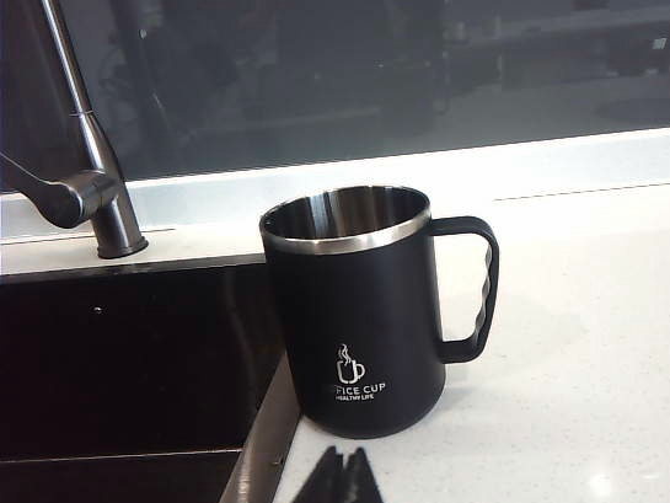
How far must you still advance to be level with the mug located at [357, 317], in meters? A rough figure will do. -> 0.13 meters.
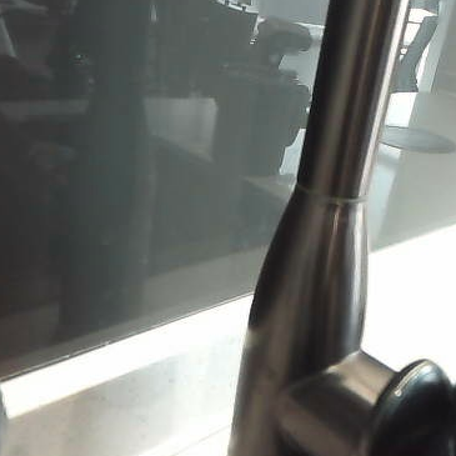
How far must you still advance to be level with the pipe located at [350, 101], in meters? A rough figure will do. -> 0.09 meters.
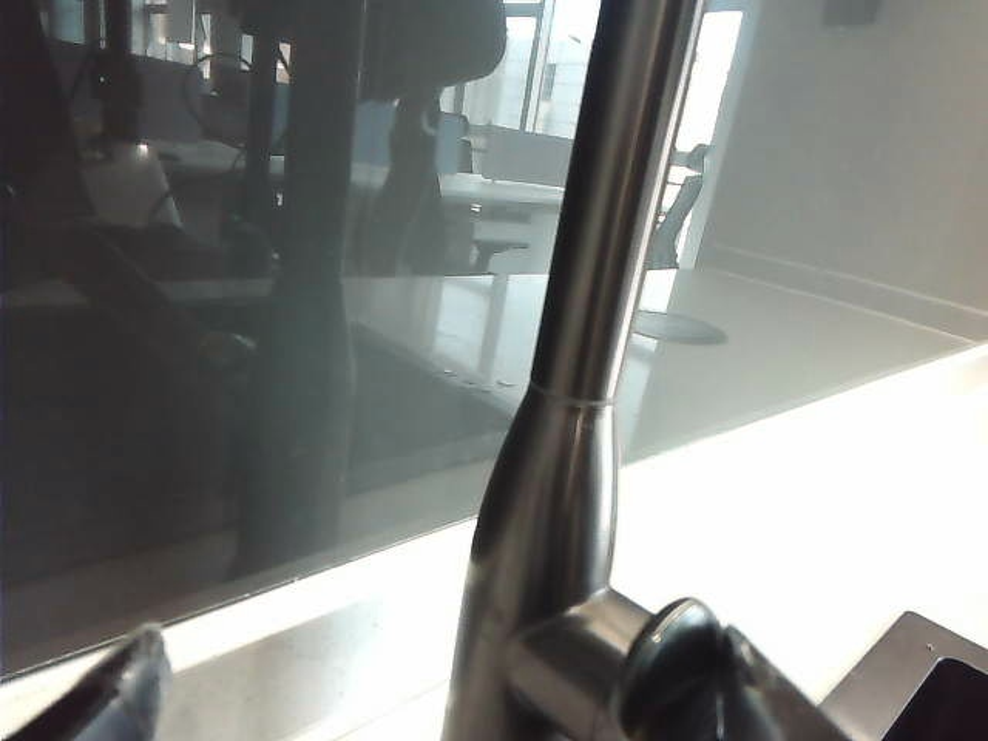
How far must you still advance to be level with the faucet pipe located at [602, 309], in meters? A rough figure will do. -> 0.09 meters.
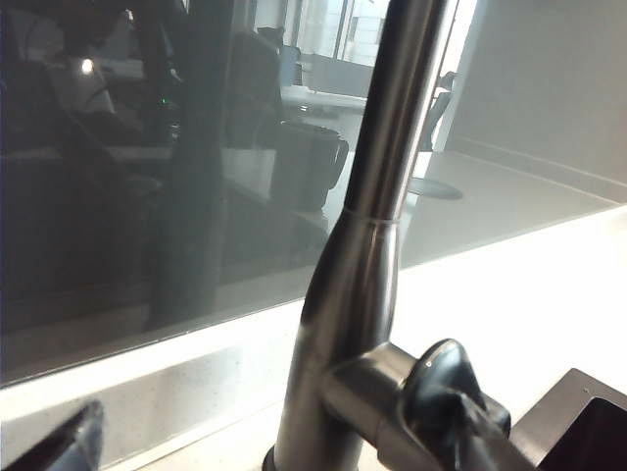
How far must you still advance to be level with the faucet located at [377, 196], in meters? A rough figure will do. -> 0.09 meters.
